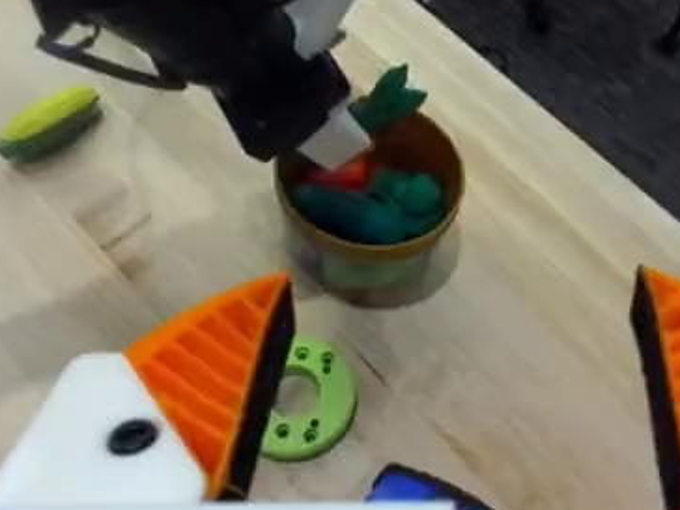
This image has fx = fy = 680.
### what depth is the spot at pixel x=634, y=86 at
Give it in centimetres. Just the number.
190.2

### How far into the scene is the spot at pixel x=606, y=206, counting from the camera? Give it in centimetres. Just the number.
61.4

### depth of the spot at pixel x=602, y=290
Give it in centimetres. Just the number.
56.9

